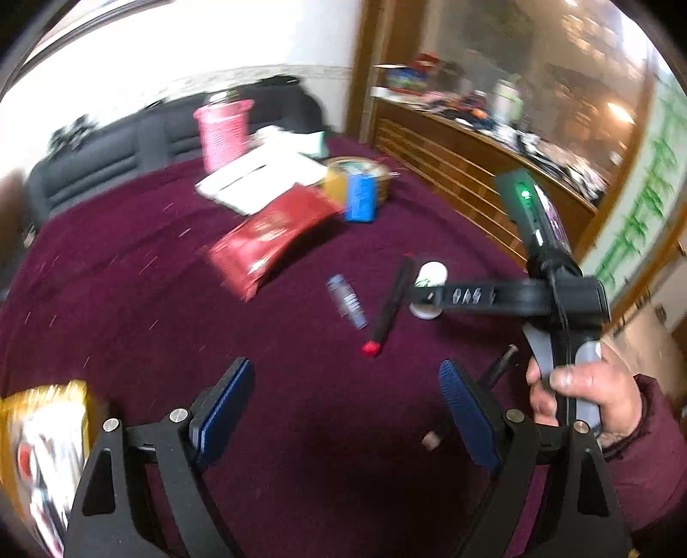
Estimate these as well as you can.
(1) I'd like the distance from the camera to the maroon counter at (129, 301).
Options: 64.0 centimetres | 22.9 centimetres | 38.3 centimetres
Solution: 22.9 centimetres
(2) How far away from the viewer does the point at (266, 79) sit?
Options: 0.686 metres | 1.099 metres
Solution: 1.099 metres
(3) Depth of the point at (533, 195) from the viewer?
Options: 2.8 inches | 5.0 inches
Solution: 5.0 inches
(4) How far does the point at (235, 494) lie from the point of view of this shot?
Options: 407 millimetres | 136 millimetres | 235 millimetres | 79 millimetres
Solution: 136 millimetres
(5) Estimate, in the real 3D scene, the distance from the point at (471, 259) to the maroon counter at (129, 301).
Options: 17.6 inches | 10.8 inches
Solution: 17.6 inches
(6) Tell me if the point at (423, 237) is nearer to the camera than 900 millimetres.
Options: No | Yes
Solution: Yes
